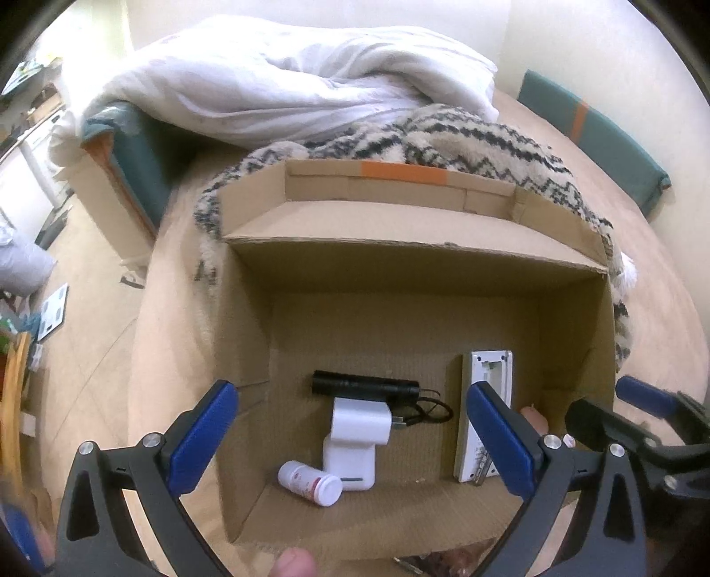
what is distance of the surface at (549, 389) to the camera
214 mm.
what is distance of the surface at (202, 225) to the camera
256 mm.
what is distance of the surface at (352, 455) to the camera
193 mm.
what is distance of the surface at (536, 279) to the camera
184 mm.
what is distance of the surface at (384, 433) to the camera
179 mm.
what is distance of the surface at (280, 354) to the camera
225 mm.
